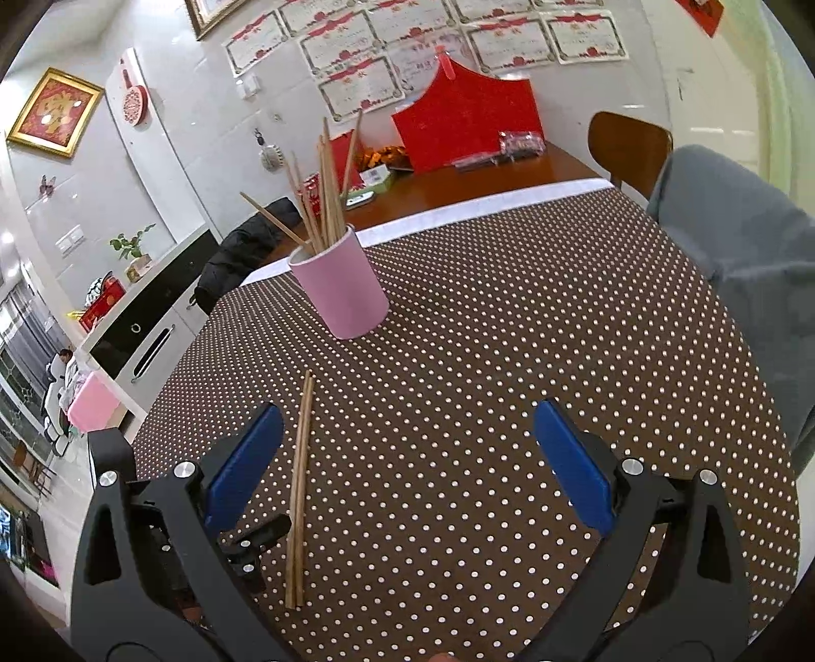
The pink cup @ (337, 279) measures 77 mm across.
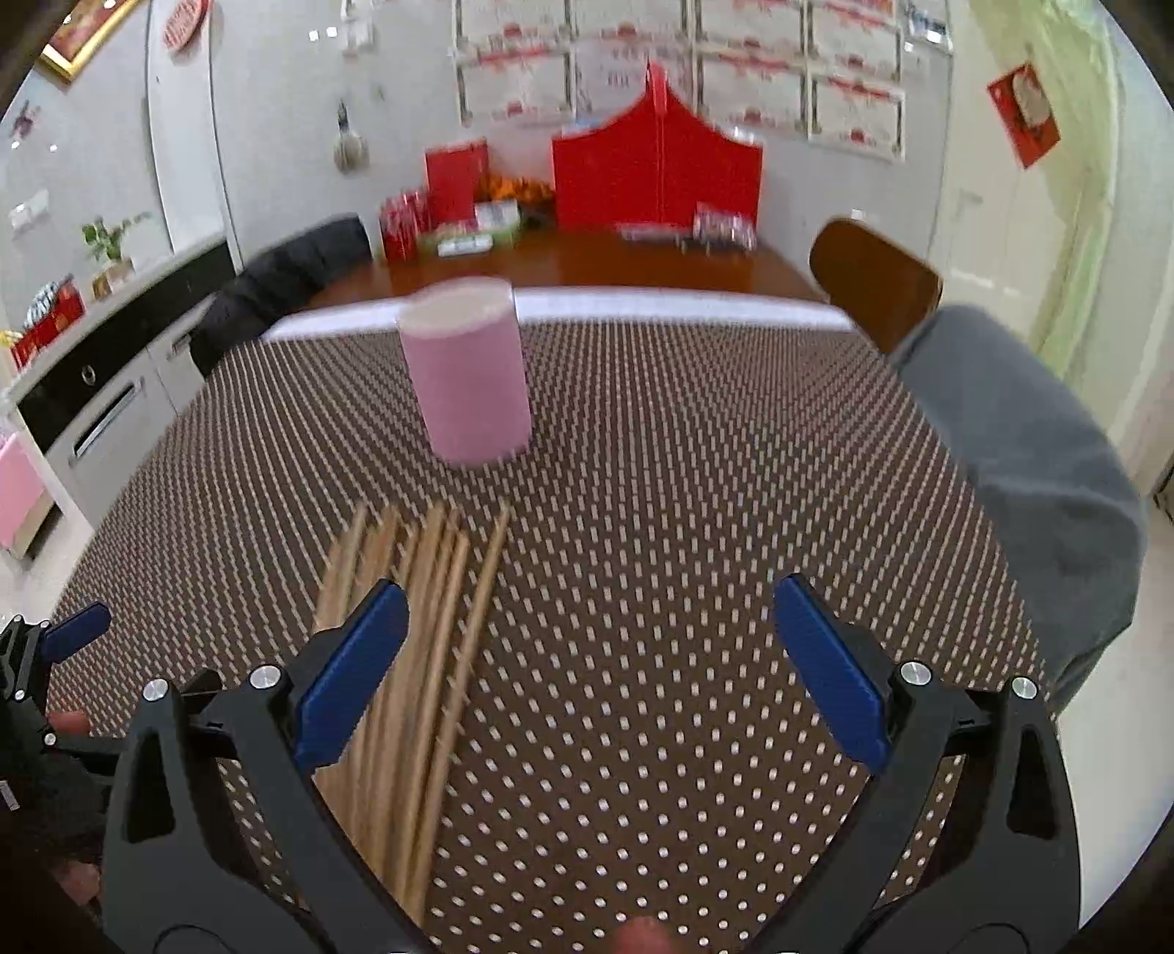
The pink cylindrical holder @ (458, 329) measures 76 mm across.
